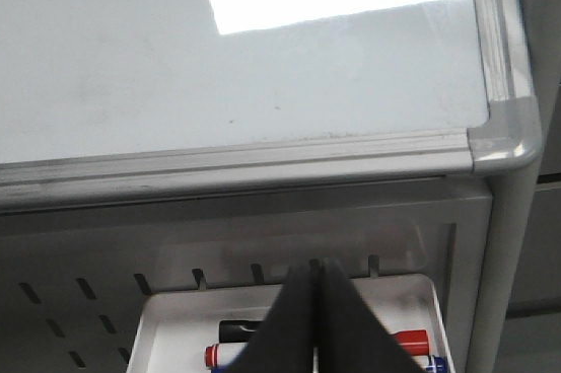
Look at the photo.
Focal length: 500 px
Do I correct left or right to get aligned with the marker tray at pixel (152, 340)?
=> For the marker tray at pixel (152, 340), it's left.
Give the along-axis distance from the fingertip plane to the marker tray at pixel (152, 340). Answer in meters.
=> About 0.186 meters, forward only.
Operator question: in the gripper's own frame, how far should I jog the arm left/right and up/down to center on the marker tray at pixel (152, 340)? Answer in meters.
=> It's 0.113 meters left and 0.165 meters down in the gripper's frame.
